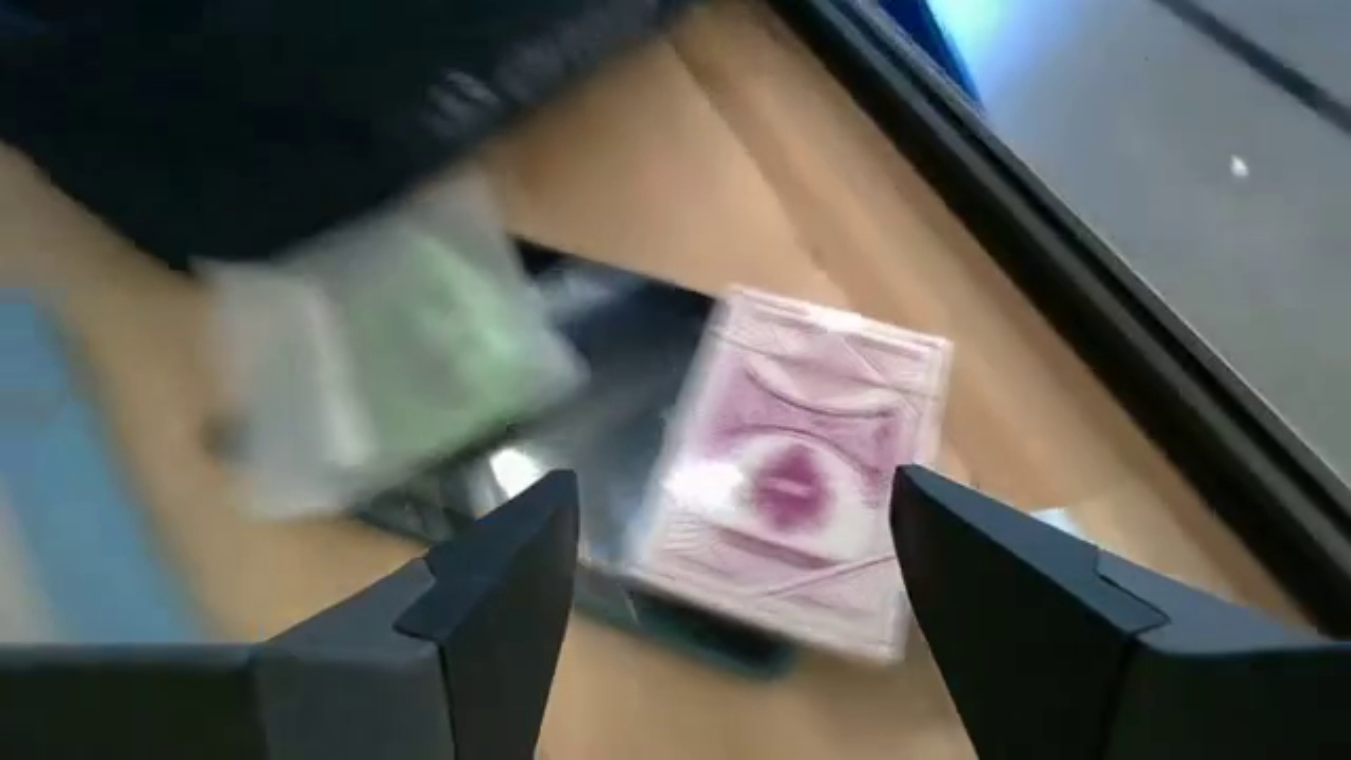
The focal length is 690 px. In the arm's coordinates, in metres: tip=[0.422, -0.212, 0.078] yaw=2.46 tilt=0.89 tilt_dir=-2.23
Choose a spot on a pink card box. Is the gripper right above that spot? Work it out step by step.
Pink card box: pixel (792, 476)
Going straight down, the gripper lands at: (730, 584)
Offset right in the image ≈ 0.015 m
Offset up in the image ≈ 0.025 m
Image right, in the arm's axes = (cos(yaw), sin(yaw)) = (cos(2.46), sin(2.46)) = (-0.777, 0.630)
Image up, in the arm's axes = (-sin(yaw), cos(yaw)) = (-0.630, -0.777)
Move = offset right · image right + offset up · image up = 0.015 · (-0.777, 0.630) + 0.025 · (-0.630, -0.777) = (-0.027, -0.010) m
Target = tip + move = (0.422, -0.212) + (-0.027, -0.010) = (0.395, -0.222) m
Length of the move = √((-0.027)² + (-0.010)²) = 0.029 m
Lined up (within 0.02 m)? 0.029 ≥ 0.02, so no
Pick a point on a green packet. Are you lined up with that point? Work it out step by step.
Green packet: pixel (404, 359)
Going straight down, the gripper lands at: (730, 584)
Offset right in the image ≈ -0.100 m
Offset up in the image ≈ 0.076 m
Image right, in the arm's axes = (cos(yaw), sin(yaw)) = (cos(2.46), sin(2.46)) = (-0.777, 0.630)
Image up, in the arm's axes = (-sin(yaw), cos(yaw)) = (-0.630, -0.777)
Move = offset right · image right + offset up · image up = -0.100 · (-0.777, 0.630) + 0.076 · (-0.630, -0.777) = (0.030, -0.122) m
Target = tip + move = (0.422, -0.212) + (0.030, -0.122) = (0.452, -0.334) m
Length of the move = √(0.030² + (-0.122)²) = 0.126 m
Lined up (within 0.02 m)? 0.126 ≥ 0.02, so no
